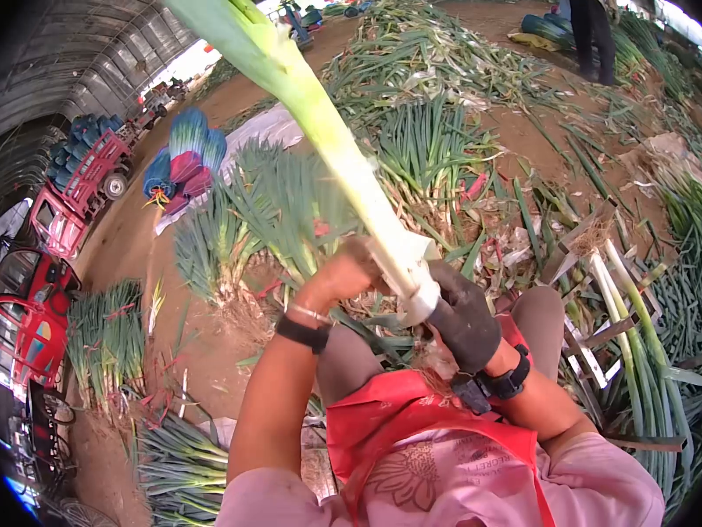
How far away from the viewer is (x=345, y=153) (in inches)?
8.09

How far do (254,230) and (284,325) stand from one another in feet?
2.740

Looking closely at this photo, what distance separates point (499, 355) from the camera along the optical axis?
0.835 ft

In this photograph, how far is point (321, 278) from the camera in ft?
1.018

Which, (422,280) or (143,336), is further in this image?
(143,336)

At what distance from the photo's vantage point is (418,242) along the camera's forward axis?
24.4 centimetres

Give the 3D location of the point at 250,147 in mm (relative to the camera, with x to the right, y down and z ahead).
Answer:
(-616, -695, 1452)

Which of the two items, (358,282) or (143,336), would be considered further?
(143,336)

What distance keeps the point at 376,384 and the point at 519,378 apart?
0.752 ft

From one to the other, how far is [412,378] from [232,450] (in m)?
0.285

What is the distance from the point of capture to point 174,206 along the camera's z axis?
6.051 ft

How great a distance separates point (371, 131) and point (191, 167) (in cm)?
131.7

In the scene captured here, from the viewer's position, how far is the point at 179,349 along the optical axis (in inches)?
47.60

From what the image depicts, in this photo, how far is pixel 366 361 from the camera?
0.500 m

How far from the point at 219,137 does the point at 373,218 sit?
2510mm

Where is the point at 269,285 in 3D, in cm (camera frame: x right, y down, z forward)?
(-31.5, 8.6, 100.8)

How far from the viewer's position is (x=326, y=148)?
201 mm

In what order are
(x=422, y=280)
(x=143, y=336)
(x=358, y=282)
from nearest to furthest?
(x=422, y=280)
(x=358, y=282)
(x=143, y=336)

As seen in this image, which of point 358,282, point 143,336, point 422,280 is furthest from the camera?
point 143,336

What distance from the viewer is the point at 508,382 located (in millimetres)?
250

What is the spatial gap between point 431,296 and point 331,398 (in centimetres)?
33.1

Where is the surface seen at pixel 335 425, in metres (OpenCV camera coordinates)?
(-0.027, 0.271, 0.395)
